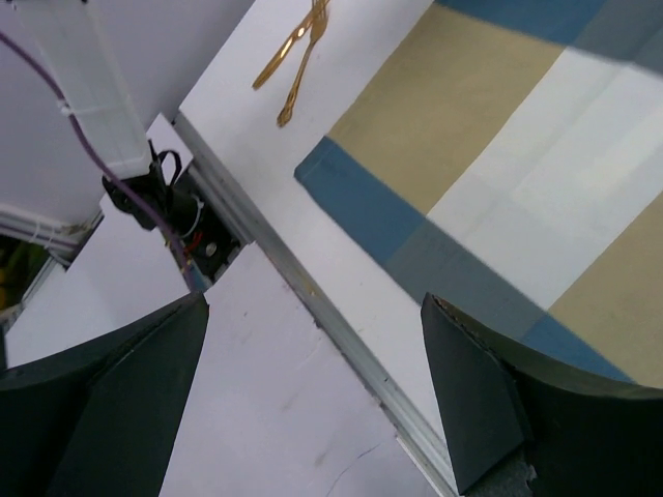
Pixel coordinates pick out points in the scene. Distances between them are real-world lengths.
Distance (the spot at (x=416, y=327), the spot at (x=552, y=412))	31.1 centimetres
the spot at (x=416, y=327) depth from viewpoint	36.8 centimetres
farther of the spot at (x=552, y=412) and the spot at (x=184, y=312)	the spot at (x=184, y=312)
deeper of the spot at (x=51, y=303) and the spot at (x=117, y=167)	the spot at (x=51, y=303)
farther from viewpoint the spot at (x=123, y=377) vs the spot at (x=221, y=338)	the spot at (x=221, y=338)
distance from the spot at (x=221, y=338) to the spot at (x=123, y=377)	43.4 centimetres
true distance the spot at (x=184, y=312) to the spot at (x=117, y=167)	40.3 centimetres
